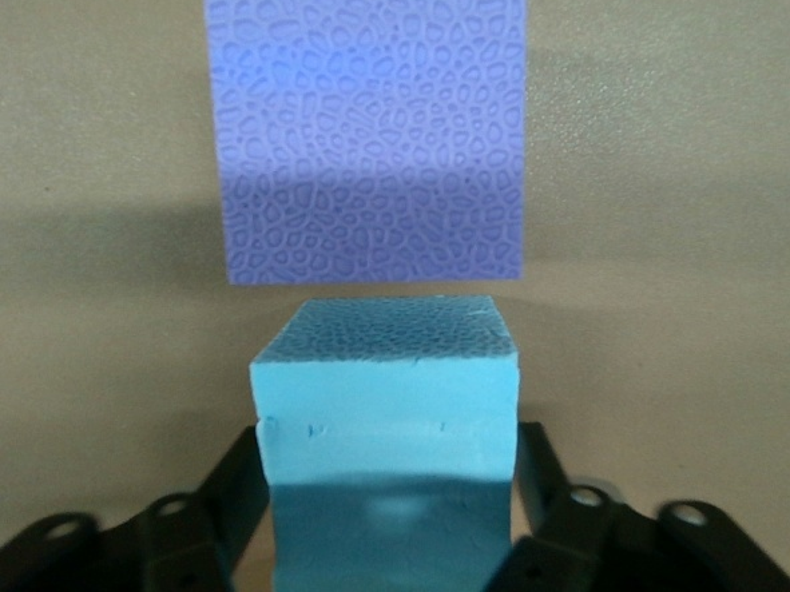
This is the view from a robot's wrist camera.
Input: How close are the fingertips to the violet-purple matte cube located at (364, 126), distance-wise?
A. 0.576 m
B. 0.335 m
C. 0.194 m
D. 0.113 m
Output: D
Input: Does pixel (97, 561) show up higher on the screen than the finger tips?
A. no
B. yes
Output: A
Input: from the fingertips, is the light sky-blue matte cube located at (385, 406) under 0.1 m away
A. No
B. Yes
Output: B
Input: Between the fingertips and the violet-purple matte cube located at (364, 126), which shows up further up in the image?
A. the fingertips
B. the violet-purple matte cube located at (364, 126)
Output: B
